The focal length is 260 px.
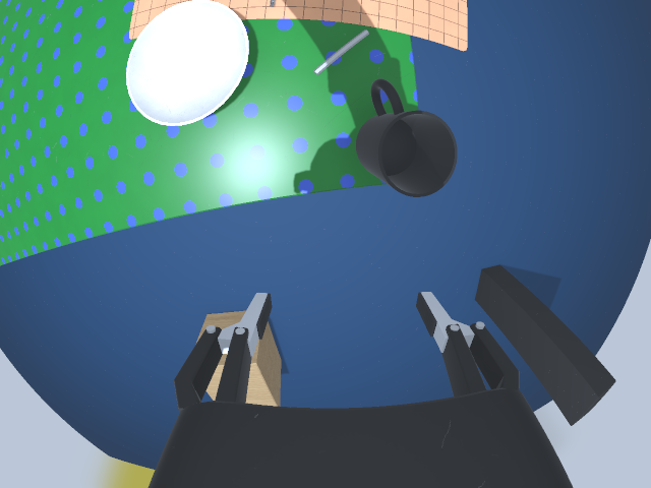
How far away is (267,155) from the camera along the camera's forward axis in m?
0.282

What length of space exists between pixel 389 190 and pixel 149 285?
1244 mm

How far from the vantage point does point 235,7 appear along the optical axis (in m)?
0.200

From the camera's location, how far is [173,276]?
1123 mm

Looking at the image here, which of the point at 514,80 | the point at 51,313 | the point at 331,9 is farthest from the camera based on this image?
the point at 51,313

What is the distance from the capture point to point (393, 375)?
1599 mm

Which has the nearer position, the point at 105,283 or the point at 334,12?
the point at 334,12

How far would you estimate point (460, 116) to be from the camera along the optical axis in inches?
36.81

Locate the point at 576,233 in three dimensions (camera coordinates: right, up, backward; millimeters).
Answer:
(1798, 77, -1287)

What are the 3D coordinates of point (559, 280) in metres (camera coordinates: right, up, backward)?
(1.804, -0.278, -1.454)

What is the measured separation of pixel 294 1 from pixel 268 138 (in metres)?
0.170

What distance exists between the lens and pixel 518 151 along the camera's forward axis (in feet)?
3.336

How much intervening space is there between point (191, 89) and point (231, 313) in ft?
3.810

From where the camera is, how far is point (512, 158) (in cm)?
102.9

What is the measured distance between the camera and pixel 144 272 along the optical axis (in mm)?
1101

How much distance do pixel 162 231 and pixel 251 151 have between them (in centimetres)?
98.8

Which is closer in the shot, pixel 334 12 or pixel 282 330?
pixel 334 12

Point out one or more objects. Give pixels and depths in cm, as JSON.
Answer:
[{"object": "mug", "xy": [406, 145], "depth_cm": 28.8}, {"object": "bowl", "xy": [187, 62], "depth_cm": 21.9}]
